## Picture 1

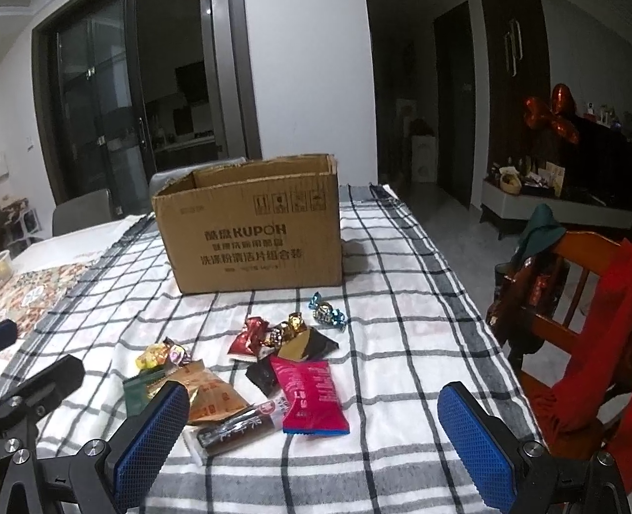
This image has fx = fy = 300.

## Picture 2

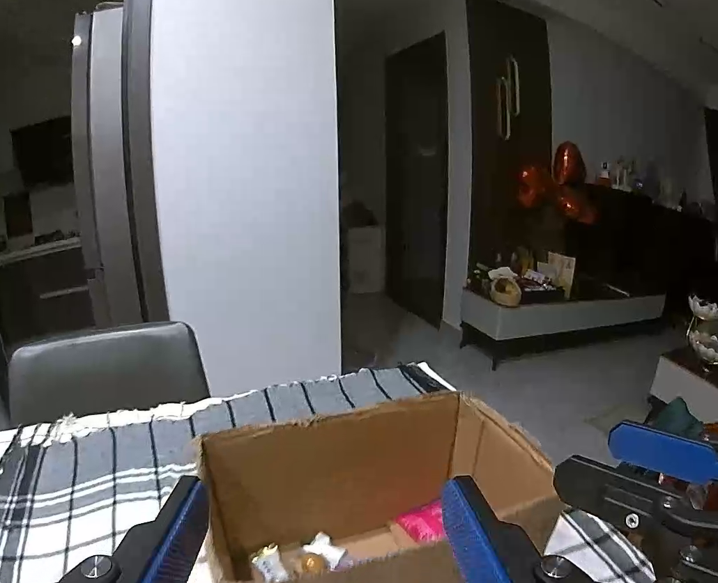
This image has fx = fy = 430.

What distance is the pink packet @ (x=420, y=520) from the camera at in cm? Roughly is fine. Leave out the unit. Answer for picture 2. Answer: 35
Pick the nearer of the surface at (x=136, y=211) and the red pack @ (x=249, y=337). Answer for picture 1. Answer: red pack @ (x=249, y=337)
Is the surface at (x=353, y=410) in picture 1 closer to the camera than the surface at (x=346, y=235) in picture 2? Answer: yes
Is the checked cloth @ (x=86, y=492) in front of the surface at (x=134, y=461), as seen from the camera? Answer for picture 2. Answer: yes
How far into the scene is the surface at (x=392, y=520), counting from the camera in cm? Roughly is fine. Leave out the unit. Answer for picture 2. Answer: 37
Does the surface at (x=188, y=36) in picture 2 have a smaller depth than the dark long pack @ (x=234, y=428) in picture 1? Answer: no
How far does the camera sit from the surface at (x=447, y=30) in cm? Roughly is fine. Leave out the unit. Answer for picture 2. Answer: 240
